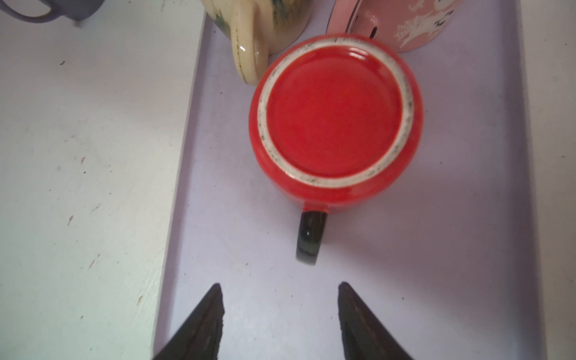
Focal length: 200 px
Depth to the spot at pixel (375, 336), please. [mm] Reply in plain English. Answer: It's 63 millimetres away.
Is the gap between the camera and the spot at pixel (138, 260) smaller than 140 millimetres? Answer: No
Depth estimate for the spot at pixel (416, 138), please. [mm] Reply in plain English. Answer: 89 millimetres from the camera.
Depth of the spot at pixel (420, 234) from the viewer? [mm] Reply in plain English. Answer: Looks like 151 millimetres.
What's nearer the camera in this picture, the spot at pixel (348, 77) or the spot at pixel (459, 279)? Reply in plain English. Answer: It looks like the spot at pixel (348, 77) is nearer.
Guess how far the spot at pixel (309, 179) is from the lens. [mm] Reply in plain English. Answer: Estimated at 91 millimetres.
What distance separates the spot at pixel (416, 138) from the spot at pixel (420, 234)? [mm] Reply in plain English. Answer: 95 millimetres
